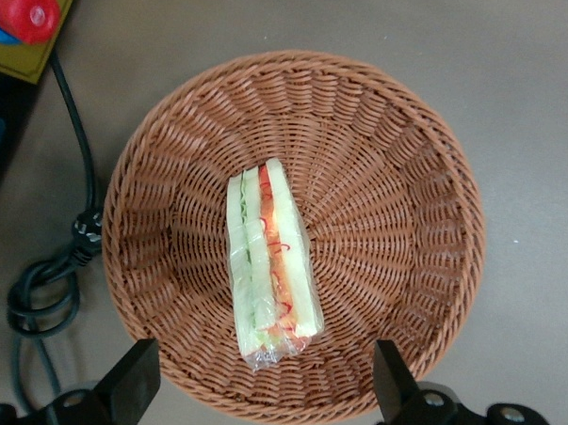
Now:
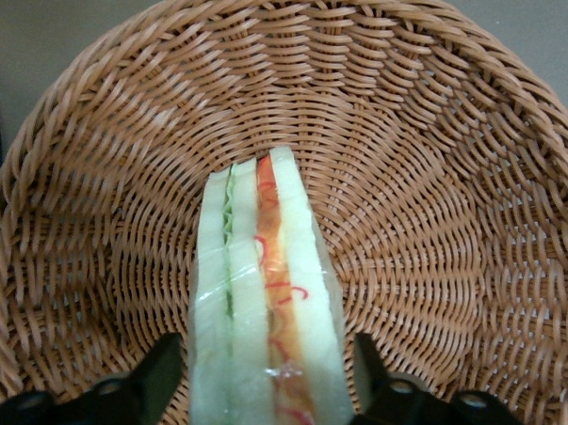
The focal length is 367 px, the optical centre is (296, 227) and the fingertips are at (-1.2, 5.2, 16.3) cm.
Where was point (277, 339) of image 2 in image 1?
[274, 270]
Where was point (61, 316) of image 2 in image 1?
[148, 272]
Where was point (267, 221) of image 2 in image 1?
[266, 208]
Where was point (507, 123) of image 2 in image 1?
[414, 134]
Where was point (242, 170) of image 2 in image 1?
[250, 175]
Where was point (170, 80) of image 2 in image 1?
[200, 121]
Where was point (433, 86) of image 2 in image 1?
[368, 112]
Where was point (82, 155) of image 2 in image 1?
[151, 174]
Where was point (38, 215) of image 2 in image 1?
[130, 212]
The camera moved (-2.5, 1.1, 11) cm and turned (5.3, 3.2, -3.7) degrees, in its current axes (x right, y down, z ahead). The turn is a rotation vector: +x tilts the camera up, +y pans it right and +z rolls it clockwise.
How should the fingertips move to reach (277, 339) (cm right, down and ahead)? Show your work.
Same point in image 1: (274, 270)
Lens distortion: small
Without the rotation = (274, 270) rotated by (-5.3, -3.2, 3.7) degrees = (249, 303)
Shift in y = 303 - 339 = -36 px
Pixels from centre = 303 - 227 = 76 px
Depth = (focal length * move down - pixels from centre * move ahead) / shift = (367 * 1.1 - 76 * 11) / (-36) = (403.7 - 836) / (-36) = -432.3 / (-36) = 12.0 cm
Right of the camera = (x - centre x) * depth / focal length = (277 - 296) * 12.0 / 367 = -0.6 cm
Down from the camera = (y - centre y) * depth / focal length = (339 - 227) * 12.0 / 367 = 3.7 cm
From the fingertips = (right, down, depth) - fingertips = (-0.6, 3.7, 12.0) - (-1.2, 5.2, 16.3) = (0.6, -1.5, -4.3) cm
Is that point where the fingertips would close? no
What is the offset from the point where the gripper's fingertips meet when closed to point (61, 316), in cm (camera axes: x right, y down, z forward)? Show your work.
Same point in image 1: (148, 272)
Lens distortion: small
Without the rotation = (148, 272) rotated by (-5.3, -3.2, 3.7) degrees = (117, 298)
Shift in x = 117 - 61 = 56 px
Pixels from centre = 117 - 296 = -179 px
Depth = (focal length * move right - pixels from centre * move ahead) / shift = (367 * (-2.5) - (-179) * 11) / 56 = (-917.5 - (-1969)) / 56 = 1051.5 / 56 = 18.8 cm
Right of the camera: about -12.2 cm
Down from the camera: about 4.6 cm
From the fingertips = (right, down, depth) - fingertips = (-12.2, 4.6, 18.8) - (-1.2, 5.2, 16.3) = (-11.0, -0.6, 2.5) cm
Is that point where the fingertips would close? no
